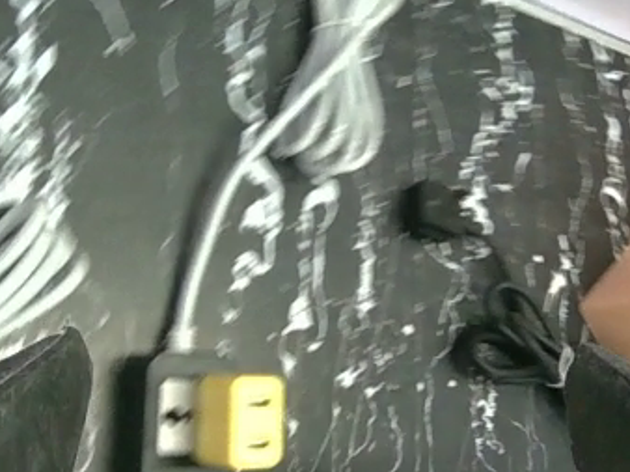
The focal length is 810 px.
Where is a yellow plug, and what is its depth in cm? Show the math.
Location: (239, 403)
Opposite edges: (239, 375), (239, 471)
Size in pixels = 471 - 375 = 96 px
Real size ~ 4.1 cm
Depth = focal length * real size / size in pixels = 810 * 4.1 / 96 = 34.6 cm
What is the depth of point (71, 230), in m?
0.398
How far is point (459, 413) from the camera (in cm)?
52.2
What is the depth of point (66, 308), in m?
0.390
